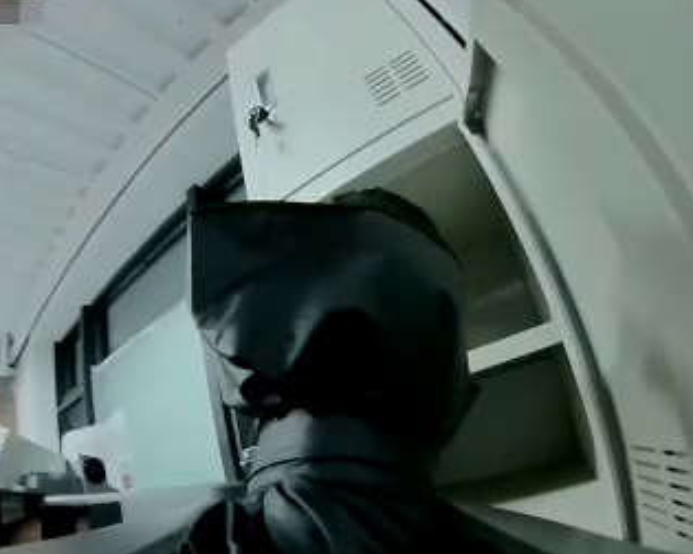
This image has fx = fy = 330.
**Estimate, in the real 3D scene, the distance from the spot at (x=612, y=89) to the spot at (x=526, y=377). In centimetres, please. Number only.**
54.6

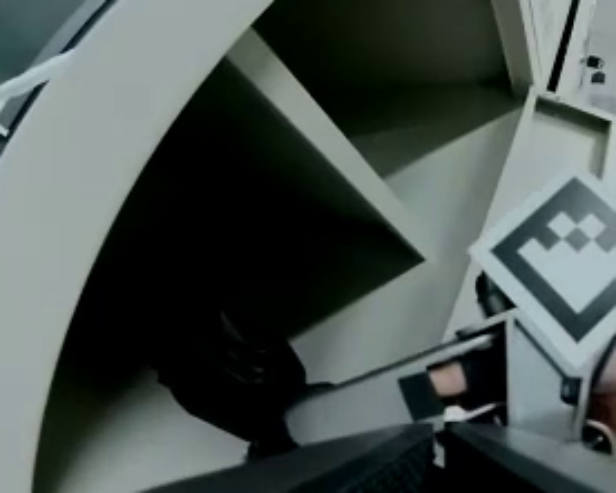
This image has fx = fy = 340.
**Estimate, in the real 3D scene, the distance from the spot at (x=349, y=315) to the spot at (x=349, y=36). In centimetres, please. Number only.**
34.6

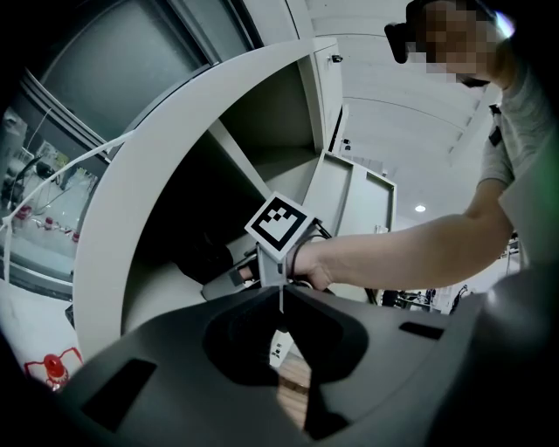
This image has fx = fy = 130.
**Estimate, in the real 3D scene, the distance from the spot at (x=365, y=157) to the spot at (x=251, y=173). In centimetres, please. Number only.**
177.2

